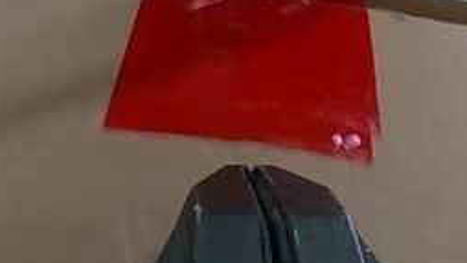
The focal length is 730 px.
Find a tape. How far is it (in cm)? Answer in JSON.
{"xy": [245, 59], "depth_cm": 13.0}
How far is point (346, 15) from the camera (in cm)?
14.0
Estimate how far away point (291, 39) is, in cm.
13.4
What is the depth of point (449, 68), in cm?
13.1
